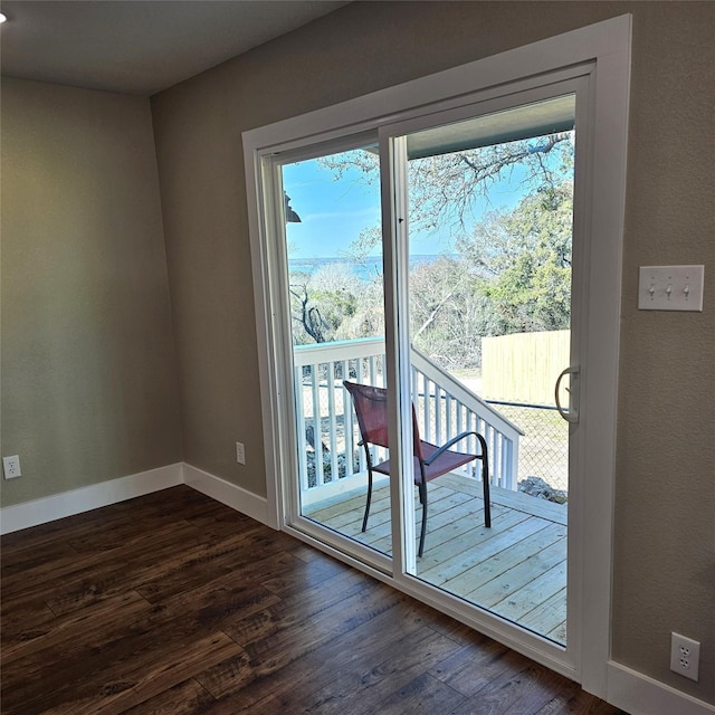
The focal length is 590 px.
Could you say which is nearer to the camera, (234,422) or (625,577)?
(625,577)

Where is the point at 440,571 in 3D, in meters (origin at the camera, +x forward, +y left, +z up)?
(2.52, -0.36, -0.92)

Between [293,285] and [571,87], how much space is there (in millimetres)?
1655

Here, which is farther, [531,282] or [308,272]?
[308,272]

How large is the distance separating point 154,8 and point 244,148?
0.76m

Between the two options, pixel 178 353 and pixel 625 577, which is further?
pixel 178 353

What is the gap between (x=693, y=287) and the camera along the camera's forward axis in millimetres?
1548

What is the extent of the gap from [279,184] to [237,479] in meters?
1.70

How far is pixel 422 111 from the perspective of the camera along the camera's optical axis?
2125 mm

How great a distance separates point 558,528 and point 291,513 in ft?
4.77

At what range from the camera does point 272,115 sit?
2.77 metres

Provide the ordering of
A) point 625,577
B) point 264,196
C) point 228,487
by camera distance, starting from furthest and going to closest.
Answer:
point 228,487, point 264,196, point 625,577

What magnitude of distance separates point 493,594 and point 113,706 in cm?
143

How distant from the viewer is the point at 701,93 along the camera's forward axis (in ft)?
4.88

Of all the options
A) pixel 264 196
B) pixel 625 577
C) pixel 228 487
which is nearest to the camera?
pixel 625 577

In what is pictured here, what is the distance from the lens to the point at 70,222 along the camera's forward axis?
3340mm

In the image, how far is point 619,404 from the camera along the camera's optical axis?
1733 mm

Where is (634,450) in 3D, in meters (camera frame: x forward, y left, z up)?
(1.73, -0.81, -0.27)

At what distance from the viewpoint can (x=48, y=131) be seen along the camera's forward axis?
3207mm

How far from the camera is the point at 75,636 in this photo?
2328 mm

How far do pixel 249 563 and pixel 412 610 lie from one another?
86 cm

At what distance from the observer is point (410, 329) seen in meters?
2.43

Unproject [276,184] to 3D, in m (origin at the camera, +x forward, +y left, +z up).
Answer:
(2.93, 0.40, 0.86)
